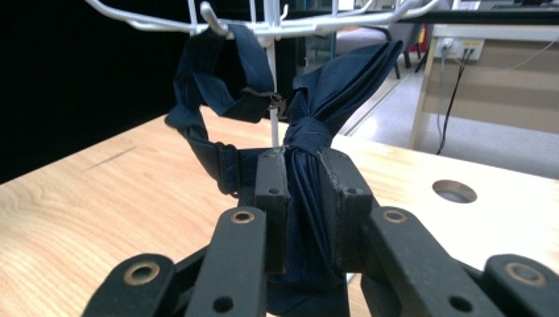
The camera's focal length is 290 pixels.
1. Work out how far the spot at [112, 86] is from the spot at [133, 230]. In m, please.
Just about 1.043 metres.
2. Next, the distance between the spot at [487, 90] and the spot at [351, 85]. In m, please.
Somewhere around 1.380 metres.
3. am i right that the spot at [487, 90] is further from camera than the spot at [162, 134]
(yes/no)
yes
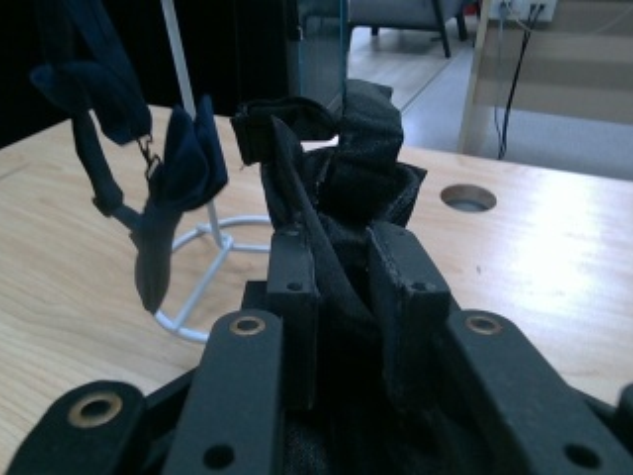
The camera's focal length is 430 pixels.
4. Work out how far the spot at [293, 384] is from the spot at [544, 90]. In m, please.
Just about 1.477 metres.
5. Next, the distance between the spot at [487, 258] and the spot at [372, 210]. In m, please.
Somewhere around 0.232 metres.
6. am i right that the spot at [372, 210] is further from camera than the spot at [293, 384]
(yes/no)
yes
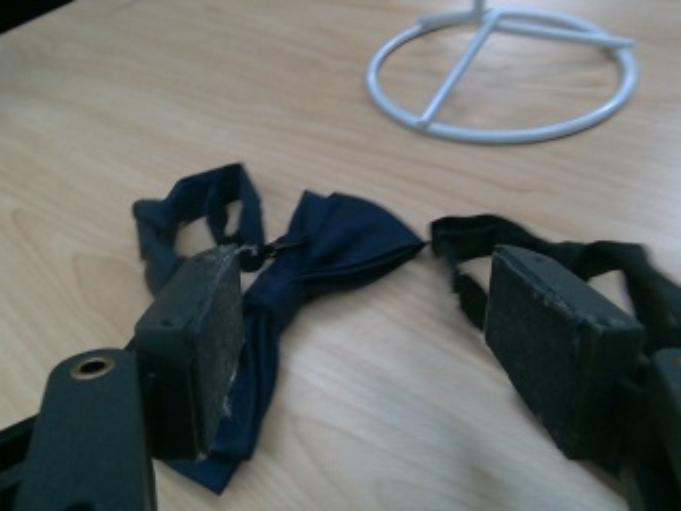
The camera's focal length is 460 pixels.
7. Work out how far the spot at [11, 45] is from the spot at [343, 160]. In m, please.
Just about 0.351 metres.
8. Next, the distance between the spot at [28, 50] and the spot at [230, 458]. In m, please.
Somewhere around 0.399 metres.
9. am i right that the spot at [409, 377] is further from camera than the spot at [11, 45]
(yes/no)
no
